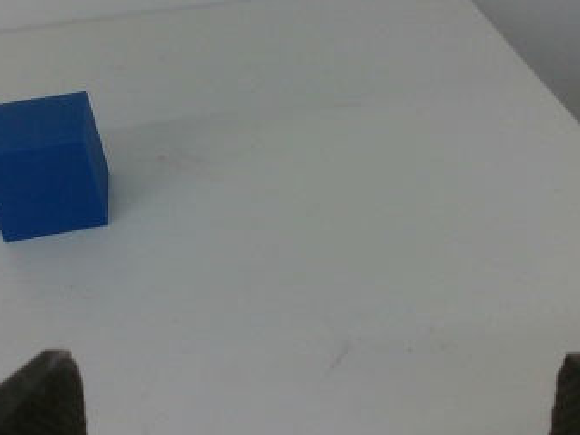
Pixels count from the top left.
how far is the solid blue cube near [40, 160] in front of gripper along the direction its pointing
Give it in cm. Round it. Number only.
=> 24
How far is the solid blue cube near [40, 160] laterally from where the fingertips are? Give it in cm. Round it.
=> left 12
